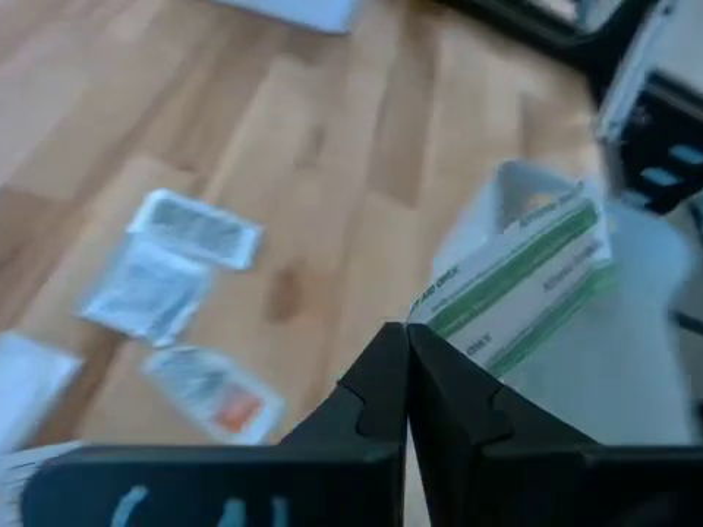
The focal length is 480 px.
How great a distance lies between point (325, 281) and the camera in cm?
27.9

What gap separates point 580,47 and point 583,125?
0.357 feet

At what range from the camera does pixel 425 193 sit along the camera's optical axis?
1.137 feet

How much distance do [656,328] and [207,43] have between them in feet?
1.157

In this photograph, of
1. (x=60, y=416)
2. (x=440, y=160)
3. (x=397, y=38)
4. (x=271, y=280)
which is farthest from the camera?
(x=397, y=38)

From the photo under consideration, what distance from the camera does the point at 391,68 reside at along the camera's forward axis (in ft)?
1.356

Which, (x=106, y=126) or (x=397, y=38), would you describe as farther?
(x=397, y=38)

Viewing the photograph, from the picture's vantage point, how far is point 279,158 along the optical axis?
1.030 feet

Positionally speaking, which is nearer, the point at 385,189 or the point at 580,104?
the point at 385,189

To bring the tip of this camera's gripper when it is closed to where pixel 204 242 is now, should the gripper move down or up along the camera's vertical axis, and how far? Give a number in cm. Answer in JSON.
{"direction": "up", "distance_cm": 3.2}

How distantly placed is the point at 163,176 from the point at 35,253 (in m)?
0.078

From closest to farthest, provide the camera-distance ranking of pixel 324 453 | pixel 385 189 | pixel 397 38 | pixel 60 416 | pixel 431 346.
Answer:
pixel 324 453
pixel 431 346
pixel 60 416
pixel 385 189
pixel 397 38

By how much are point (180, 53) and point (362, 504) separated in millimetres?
360

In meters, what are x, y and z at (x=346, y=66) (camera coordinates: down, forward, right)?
(-0.162, 0.392, -0.004)

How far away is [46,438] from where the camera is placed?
0.194 metres

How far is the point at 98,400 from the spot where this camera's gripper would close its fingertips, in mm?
162

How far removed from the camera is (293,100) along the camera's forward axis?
1.144 feet

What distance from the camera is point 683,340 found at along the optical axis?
1.555 metres

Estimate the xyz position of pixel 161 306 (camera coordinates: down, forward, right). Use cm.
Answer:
(2.1, 23.8, -9.4)

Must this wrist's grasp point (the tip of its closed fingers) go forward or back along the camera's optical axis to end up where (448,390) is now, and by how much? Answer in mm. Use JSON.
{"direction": "back", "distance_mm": 36}

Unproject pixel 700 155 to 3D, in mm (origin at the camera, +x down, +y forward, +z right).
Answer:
(-134, 572, 435)

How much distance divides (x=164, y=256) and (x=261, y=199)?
6.9 centimetres

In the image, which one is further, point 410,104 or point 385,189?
point 410,104

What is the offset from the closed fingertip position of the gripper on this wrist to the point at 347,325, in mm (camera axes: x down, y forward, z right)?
(15, 160, -15)

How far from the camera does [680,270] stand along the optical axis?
0.882 ft

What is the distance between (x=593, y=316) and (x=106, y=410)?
0.296m

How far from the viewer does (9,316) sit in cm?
21.2
